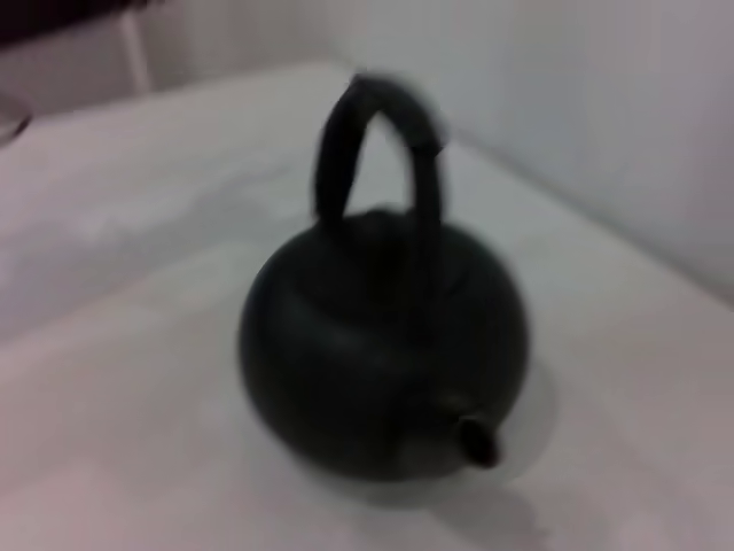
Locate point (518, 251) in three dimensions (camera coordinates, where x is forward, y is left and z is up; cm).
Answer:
(44.8, -9.3, 1.6)

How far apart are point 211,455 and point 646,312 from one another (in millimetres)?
248

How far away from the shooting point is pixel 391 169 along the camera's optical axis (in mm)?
544

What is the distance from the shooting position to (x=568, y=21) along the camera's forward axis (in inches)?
18.26

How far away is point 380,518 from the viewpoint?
11.62 inches

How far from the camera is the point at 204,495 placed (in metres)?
0.31

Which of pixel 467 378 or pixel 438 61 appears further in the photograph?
pixel 438 61

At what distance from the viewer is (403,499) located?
0.30m

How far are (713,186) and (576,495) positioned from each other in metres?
0.21

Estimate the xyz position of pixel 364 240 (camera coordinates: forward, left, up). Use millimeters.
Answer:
(278, 4, 15)

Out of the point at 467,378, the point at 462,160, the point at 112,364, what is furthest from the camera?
the point at 462,160

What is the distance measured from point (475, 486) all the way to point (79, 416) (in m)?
0.20

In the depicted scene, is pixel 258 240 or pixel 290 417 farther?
pixel 258 240

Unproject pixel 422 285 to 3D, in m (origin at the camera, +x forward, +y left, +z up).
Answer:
(0.252, -0.017, -0.003)

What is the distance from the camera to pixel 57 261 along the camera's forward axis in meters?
0.46

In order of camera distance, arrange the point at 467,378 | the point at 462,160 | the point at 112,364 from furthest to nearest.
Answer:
the point at 462,160 > the point at 112,364 > the point at 467,378

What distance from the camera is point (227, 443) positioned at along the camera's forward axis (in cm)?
32.9

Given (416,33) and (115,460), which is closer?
(115,460)

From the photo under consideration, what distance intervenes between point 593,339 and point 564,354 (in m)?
0.02

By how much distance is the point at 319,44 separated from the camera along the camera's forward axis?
764 mm

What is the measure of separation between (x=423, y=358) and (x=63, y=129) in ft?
1.65

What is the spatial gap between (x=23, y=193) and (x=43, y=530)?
321 millimetres

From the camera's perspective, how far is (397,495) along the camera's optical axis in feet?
1.00
